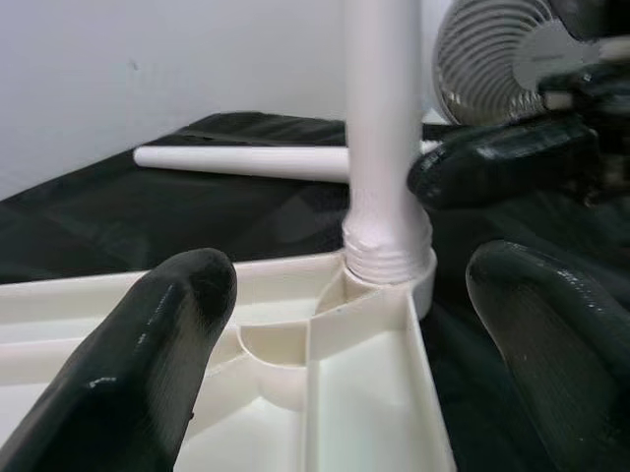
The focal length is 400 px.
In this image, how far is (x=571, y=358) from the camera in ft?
0.217

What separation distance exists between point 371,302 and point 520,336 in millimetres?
118

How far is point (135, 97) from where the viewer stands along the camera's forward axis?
23.16 inches

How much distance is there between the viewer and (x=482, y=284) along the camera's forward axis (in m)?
0.090

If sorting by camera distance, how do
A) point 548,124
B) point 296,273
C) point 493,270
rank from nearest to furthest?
1. point 493,270
2. point 548,124
3. point 296,273

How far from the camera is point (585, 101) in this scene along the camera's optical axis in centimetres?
15.6

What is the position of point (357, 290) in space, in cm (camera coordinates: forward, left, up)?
(20.7, -2.0, -2.8)

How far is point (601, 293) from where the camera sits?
70 millimetres

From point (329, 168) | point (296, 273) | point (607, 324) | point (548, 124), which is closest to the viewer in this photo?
point (607, 324)

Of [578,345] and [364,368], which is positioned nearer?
[578,345]

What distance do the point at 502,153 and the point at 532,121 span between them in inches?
0.98

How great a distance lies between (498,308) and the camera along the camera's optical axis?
87 mm

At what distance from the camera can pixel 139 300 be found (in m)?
0.067

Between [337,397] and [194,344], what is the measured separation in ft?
0.379

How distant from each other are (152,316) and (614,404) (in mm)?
70

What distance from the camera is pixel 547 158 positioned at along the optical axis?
15.5cm

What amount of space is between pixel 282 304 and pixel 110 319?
167mm

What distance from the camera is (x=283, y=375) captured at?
0.571ft

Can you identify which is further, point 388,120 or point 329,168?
point 329,168

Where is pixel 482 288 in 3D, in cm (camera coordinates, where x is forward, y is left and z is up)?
(9.1, -3.7, -1.2)

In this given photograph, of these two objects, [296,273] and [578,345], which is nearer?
[578,345]

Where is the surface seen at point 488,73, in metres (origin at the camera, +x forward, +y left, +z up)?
(0.498, -0.212, 0.205)

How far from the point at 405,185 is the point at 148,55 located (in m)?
0.555
